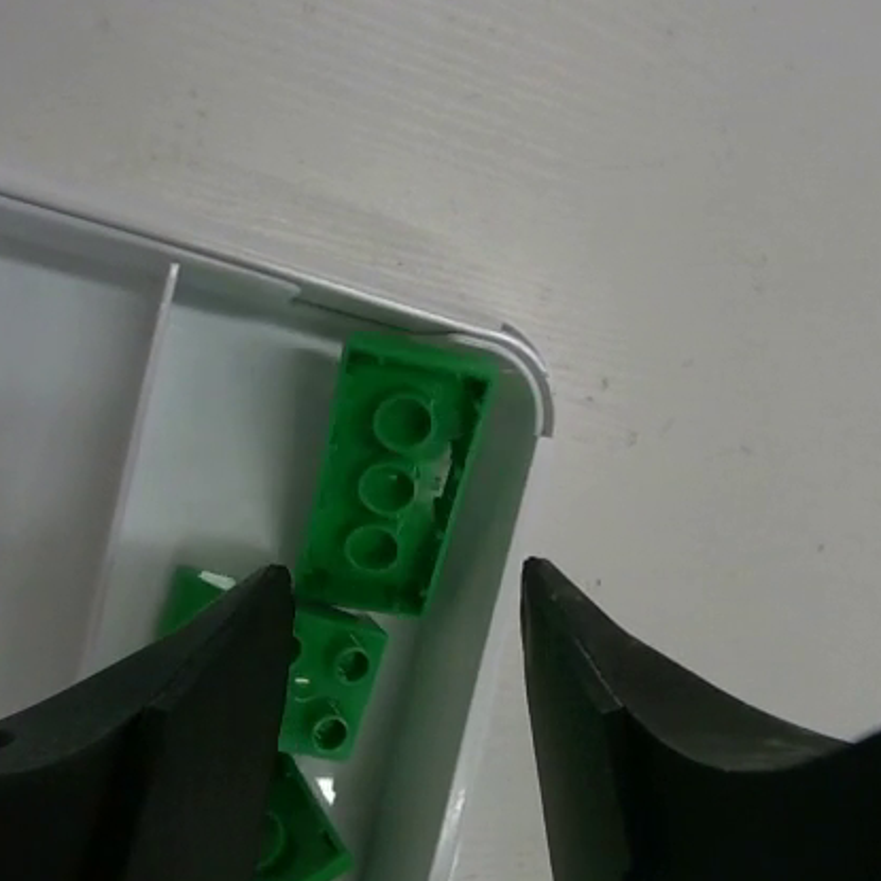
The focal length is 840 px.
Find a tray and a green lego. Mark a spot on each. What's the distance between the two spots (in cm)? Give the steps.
Tray: at (28, 404), depth ≈ 18.0 cm
Green lego: at (410, 408), depth ≈ 19.0 cm
Gap in the image plane ≈ 8.2 cm
Depth gap = 19.0 - 18.0 = 1.0 cm
Straight-line distance = √(gap in the image plane² + depth gap²) = √(8.2² + 1.0²) = 8.3 cm
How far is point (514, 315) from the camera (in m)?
0.230
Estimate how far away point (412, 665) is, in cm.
21.1
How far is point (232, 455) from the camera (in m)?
0.196
